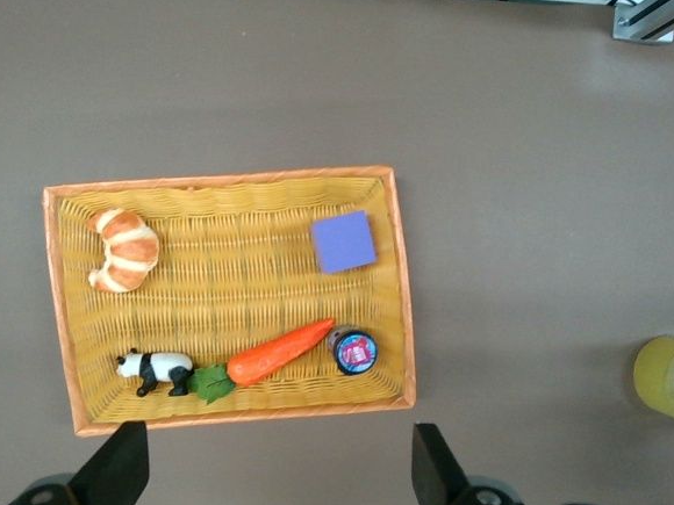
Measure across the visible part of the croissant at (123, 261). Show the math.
Real size ≈ 9.6 cm
Edges: (122, 209), (124, 291)
Apparent size = sqrt((124 - 122)^2 + (291 - 209)^2) = 82 px
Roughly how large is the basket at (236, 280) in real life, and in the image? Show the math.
Real size ≈ 39.5 cm
Edges: (55, 312), (406, 282)
Apparent size = sqrt((406 - 55)^2 + (312 - 282)^2) = 352 px
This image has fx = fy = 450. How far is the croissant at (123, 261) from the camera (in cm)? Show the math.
Depth = focal length * real size / apparent size = 450 * 9.6 / 82 = 52.7 cm
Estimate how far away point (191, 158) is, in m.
0.563
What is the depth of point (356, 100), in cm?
57.3
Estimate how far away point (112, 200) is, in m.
0.518
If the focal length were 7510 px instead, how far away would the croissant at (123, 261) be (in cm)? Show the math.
Depth = focal length * real size / apparent size = 7510 * 9.6 / 82 = 879.2 cm
